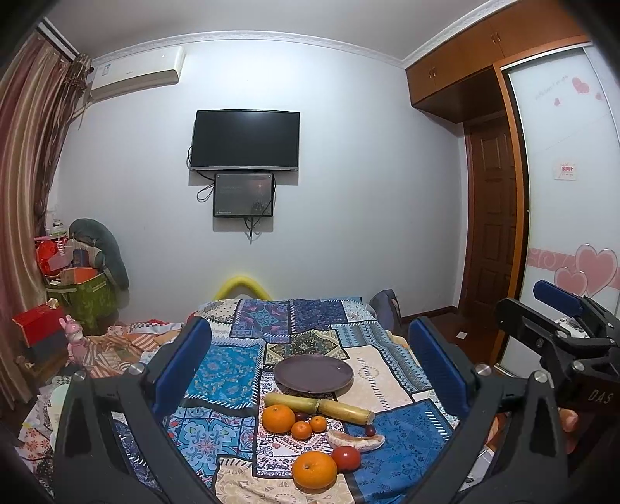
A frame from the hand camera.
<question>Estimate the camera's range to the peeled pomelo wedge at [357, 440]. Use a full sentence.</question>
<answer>From the viewpoint of this photo, the peeled pomelo wedge at [357, 440] is 0.309 m away.</answer>
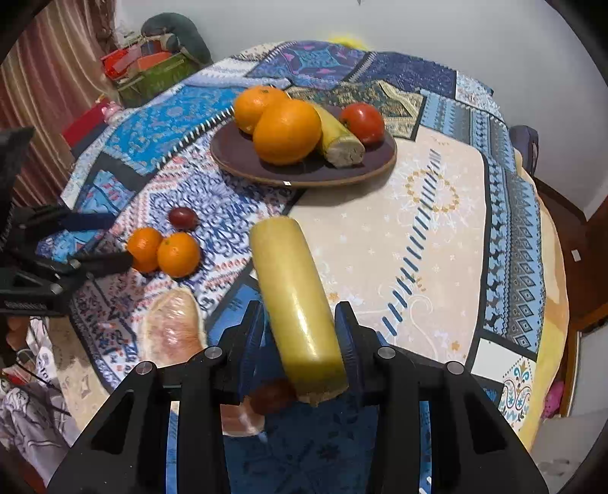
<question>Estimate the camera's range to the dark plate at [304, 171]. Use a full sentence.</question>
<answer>From the viewpoint of this photo, the dark plate at [304, 171] is 0.202 m away.</answer>
